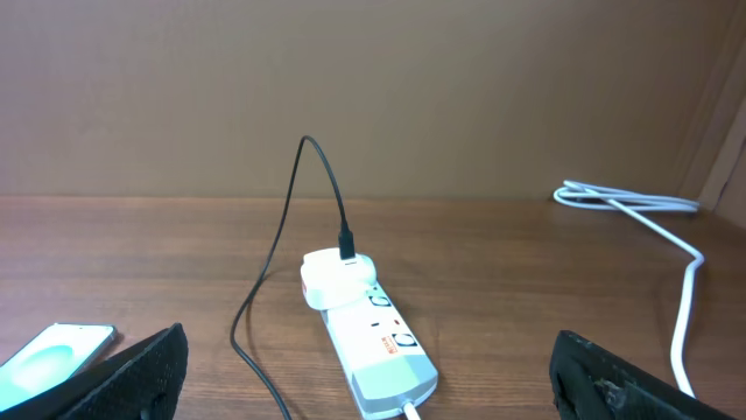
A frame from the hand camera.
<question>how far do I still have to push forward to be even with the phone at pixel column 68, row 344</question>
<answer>0.176 metres</answer>
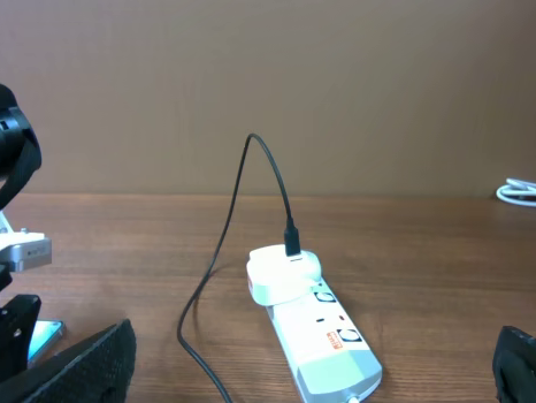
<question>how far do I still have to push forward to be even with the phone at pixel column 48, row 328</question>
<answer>0.188 metres</answer>
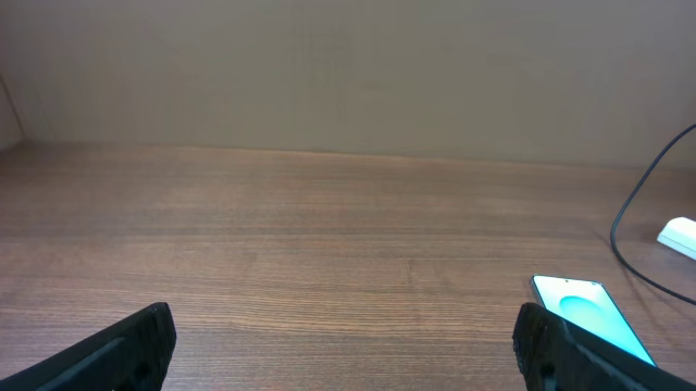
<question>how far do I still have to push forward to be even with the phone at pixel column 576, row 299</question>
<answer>0.188 metres</answer>
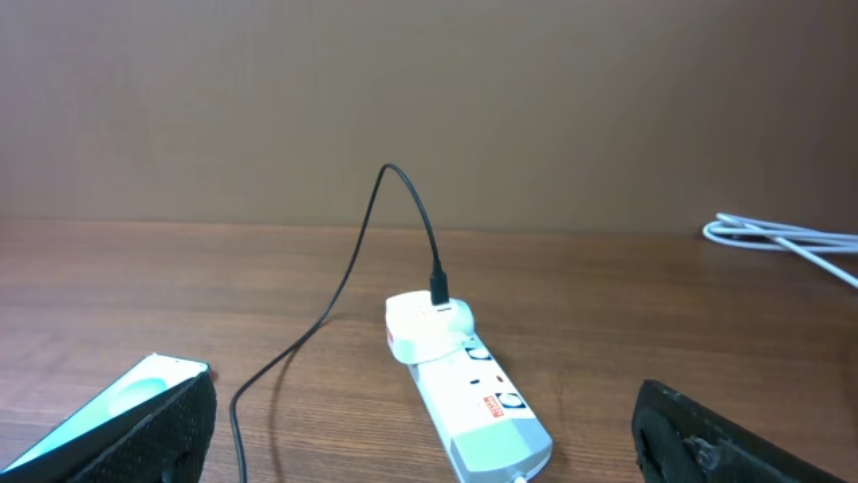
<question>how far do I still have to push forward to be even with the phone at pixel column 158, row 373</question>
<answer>0.210 metres</answer>
